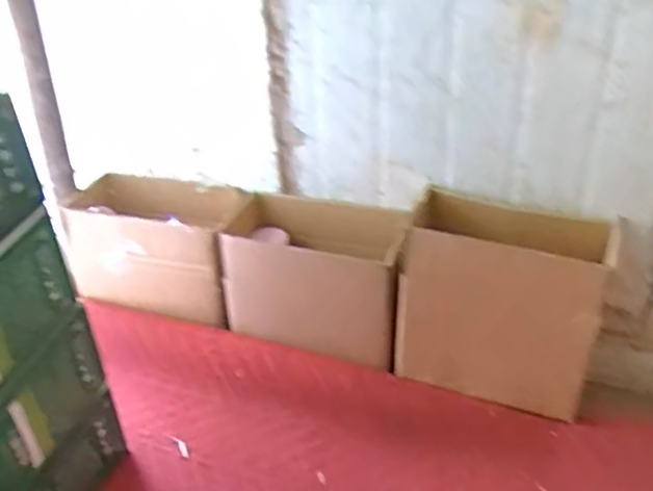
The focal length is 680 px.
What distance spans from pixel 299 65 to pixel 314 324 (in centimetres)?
38.9

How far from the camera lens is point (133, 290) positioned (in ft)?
3.825

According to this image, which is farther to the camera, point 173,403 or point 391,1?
point 173,403

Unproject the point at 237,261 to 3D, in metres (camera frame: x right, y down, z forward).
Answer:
(-0.133, 0.024, 1.021)

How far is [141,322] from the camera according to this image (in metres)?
1.209

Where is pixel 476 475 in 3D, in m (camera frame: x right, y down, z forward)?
(0.205, 0.315, 0.936)

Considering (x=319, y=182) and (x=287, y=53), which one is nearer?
(x=287, y=53)

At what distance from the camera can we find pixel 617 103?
0.868 metres

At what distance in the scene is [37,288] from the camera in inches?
30.58

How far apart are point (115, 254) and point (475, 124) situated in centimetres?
60.1

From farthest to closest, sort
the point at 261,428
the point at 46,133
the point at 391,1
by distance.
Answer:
the point at 46,133 → the point at 261,428 → the point at 391,1

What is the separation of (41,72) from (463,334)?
2.520 feet

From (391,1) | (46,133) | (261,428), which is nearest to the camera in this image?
(391,1)

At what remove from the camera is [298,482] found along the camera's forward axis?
0.951m

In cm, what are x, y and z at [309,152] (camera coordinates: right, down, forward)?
(-2.8, -15.0, 110.5)

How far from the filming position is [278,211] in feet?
3.745

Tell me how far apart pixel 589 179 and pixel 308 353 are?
0.484 metres

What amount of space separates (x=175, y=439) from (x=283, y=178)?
1.432 feet

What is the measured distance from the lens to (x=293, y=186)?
1.129m

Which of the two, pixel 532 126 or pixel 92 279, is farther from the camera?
pixel 92 279

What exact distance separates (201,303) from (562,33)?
2.295ft

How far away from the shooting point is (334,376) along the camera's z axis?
1.045 m

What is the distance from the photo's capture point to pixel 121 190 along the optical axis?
1.093 metres
